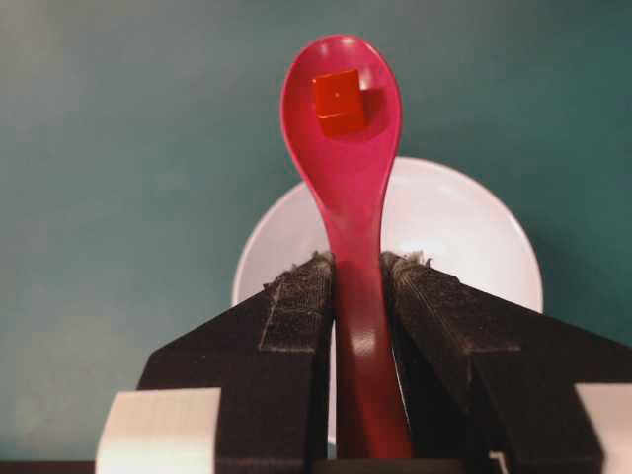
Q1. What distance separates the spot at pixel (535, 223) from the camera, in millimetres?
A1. 391

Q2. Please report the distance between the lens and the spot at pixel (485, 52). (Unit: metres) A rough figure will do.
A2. 0.45

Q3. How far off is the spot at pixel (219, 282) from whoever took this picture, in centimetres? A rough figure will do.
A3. 41

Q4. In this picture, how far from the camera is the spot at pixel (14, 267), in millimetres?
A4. 442

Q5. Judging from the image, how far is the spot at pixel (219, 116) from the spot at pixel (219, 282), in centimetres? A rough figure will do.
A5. 13

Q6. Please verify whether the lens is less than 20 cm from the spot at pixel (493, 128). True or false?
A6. false

